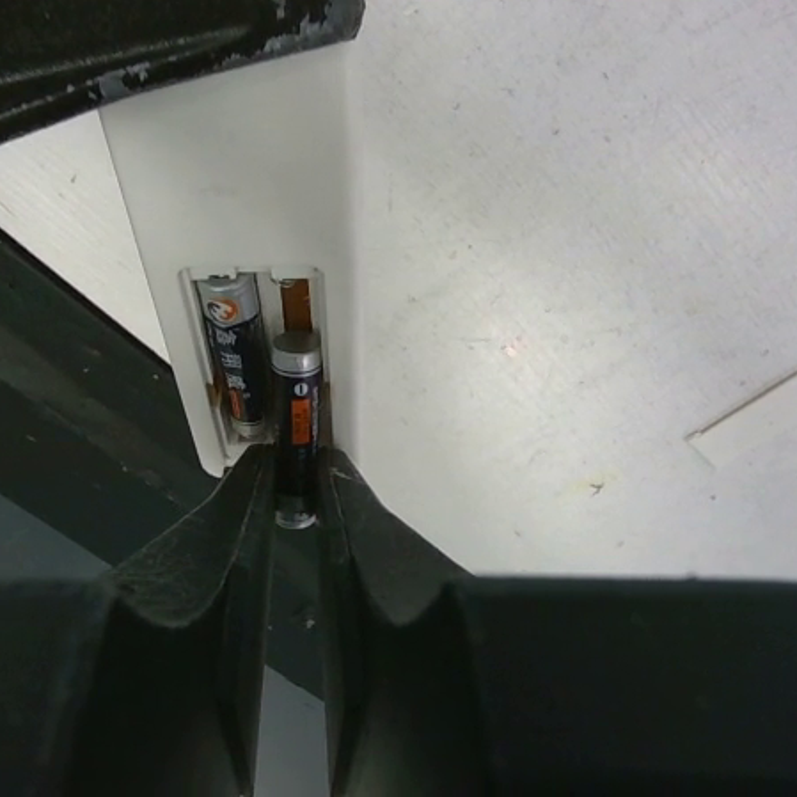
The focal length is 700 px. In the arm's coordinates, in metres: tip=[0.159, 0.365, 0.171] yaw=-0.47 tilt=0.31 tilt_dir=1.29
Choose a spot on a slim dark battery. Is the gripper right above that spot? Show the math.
Slim dark battery: at (295, 425)
Spot straight below the gripper: (293, 456)
Gap right in the picture ≈ 0.000 m
Gap up in the picture ≈ 0.013 m
Picture right, in the arm's axes = (cos(yaw), sin(yaw)) = (cos(-0.47), sin(-0.47)) = (0.892, -0.453)
Picture up, in the arm's axes = (-sin(yaw), cos(yaw)) = (0.453, 0.892)
Move = gap right × picture right + gap up × picture up = 0.000 × (0.892, -0.453) + 0.013 × (0.453, 0.892) = (0.006, 0.012) m
New position = tip + move = (0.159, 0.365) + (0.006, 0.012) = (0.165, 0.377) m
Length of the move = √(0.006² + 0.012²) = 0.013 m
Lined up (within 0.02 m)? 0.013 < 0.02, so yes
